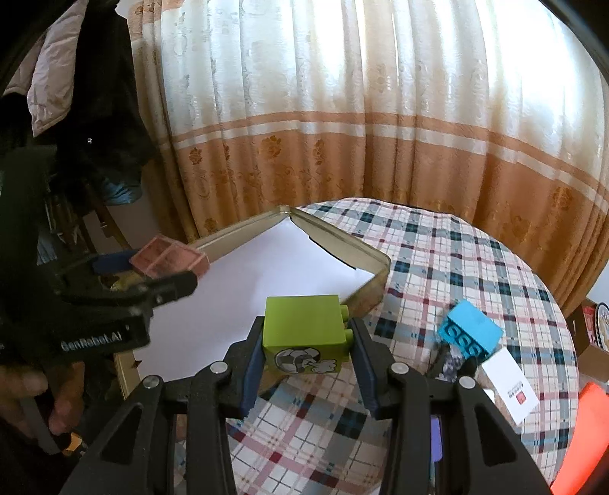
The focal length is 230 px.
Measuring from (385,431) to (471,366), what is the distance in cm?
8.8

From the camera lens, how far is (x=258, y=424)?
157 mm

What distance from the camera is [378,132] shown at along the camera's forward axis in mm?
514

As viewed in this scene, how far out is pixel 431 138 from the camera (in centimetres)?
44.1

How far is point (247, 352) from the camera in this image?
8.7 centimetres

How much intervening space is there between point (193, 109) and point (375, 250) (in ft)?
3.037

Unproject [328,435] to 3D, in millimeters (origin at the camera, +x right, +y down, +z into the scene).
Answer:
(17, 138, 150)

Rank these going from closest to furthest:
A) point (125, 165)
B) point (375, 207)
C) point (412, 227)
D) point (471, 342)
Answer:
point (471, 342), point (412, 227), point (375, 207), point (125, 165)

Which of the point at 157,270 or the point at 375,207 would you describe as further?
the point at 375,207

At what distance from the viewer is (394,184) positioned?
0.576 meters

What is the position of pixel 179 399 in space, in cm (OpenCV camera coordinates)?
(-4.3, 4.6, 6.0)

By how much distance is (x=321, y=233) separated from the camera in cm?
32.1

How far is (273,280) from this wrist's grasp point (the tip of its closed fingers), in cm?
16.2

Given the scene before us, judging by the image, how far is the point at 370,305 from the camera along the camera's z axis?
240 millimetres

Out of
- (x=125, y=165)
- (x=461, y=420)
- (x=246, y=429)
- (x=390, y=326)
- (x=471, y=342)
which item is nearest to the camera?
(x=461, y=420)

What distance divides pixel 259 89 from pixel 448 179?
0.598 meters

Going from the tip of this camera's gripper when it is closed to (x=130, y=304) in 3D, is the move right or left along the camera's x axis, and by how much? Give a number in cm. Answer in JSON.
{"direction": "left", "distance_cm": 9.5}

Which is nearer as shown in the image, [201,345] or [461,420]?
[461,420]

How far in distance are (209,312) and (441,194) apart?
0.573 meters

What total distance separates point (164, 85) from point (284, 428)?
1171 millimetres

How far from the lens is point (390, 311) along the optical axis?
0.807 ft

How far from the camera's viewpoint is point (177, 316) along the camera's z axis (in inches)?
9.41

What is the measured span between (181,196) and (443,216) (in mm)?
1123

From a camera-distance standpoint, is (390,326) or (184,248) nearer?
(184,248)

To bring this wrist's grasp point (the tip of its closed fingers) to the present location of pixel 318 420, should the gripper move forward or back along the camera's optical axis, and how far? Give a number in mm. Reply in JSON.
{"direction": "forward", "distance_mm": 32}

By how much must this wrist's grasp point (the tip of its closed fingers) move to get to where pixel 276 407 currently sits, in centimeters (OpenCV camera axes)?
(-2.7, 8.8, 4.2)

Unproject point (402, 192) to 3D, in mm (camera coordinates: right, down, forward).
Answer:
(256, -186, 569)
